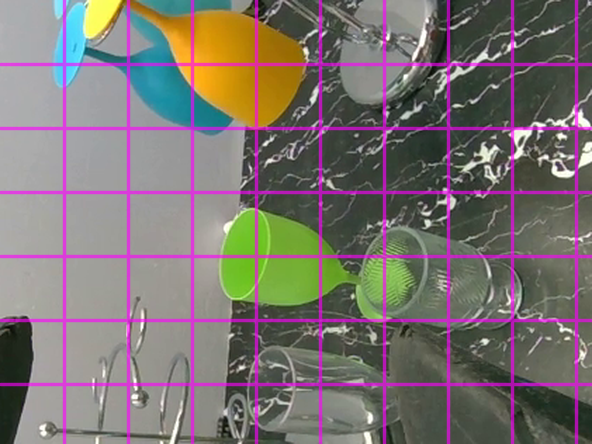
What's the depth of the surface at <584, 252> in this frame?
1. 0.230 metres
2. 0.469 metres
2.
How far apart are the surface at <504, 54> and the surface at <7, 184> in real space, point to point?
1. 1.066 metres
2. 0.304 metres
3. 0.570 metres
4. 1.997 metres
3.
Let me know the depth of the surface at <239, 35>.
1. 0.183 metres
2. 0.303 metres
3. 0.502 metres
3.
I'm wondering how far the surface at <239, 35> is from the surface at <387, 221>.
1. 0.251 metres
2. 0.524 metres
1.
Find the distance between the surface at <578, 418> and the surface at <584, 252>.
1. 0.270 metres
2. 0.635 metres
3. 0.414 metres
3.
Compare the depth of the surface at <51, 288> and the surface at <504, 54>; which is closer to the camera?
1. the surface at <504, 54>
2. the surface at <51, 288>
1.
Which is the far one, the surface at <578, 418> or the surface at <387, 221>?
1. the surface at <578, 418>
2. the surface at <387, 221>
2.
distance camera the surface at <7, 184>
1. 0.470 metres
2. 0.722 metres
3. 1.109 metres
2.
